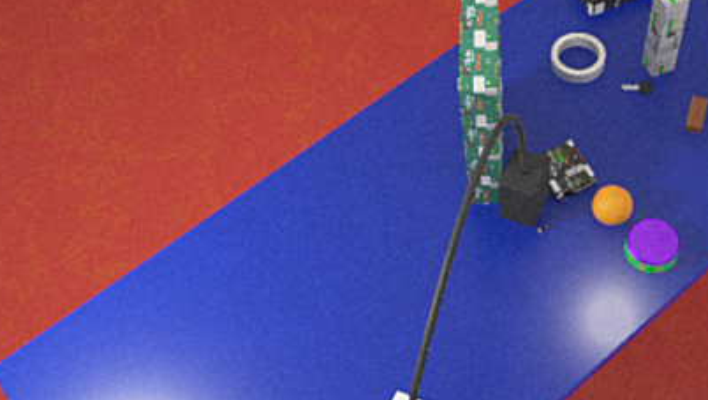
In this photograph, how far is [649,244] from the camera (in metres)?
1.36

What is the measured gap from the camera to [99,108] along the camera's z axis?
2.67m

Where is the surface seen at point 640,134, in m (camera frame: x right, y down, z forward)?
(0.489, -0.112, 1.504)

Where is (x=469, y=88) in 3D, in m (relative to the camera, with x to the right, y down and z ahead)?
(0.157, -0.151, 1.228)

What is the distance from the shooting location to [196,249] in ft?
5.03

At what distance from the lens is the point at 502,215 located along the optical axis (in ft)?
4.79

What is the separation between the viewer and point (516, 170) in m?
1.38

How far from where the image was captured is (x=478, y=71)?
1.24 m

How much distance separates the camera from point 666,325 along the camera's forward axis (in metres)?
2.07

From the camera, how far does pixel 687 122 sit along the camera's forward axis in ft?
4.86

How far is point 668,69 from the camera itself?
5.103ft
